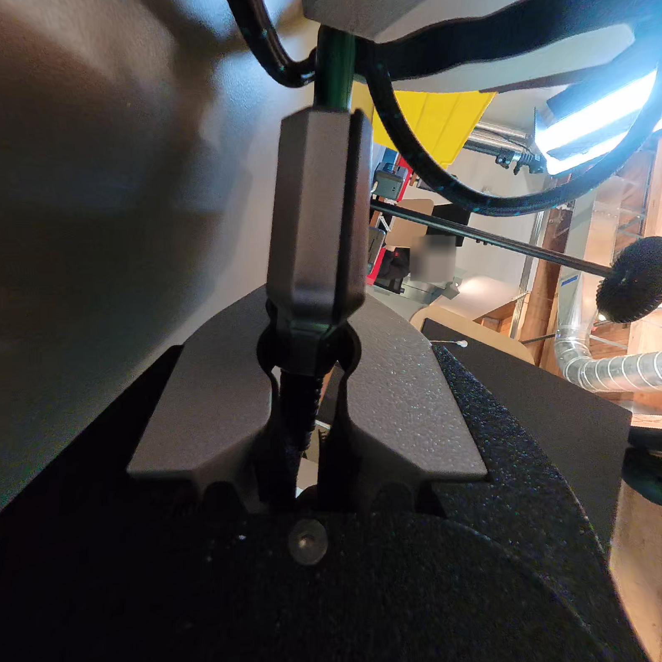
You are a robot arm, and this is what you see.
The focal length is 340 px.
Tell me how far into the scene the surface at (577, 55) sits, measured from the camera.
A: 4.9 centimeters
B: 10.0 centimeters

B

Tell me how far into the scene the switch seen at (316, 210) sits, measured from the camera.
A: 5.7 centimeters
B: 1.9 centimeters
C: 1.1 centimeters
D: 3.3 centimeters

A

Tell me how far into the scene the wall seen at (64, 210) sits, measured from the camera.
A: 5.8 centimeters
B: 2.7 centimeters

A

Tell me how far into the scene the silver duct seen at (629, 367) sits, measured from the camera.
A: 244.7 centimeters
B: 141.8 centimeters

A

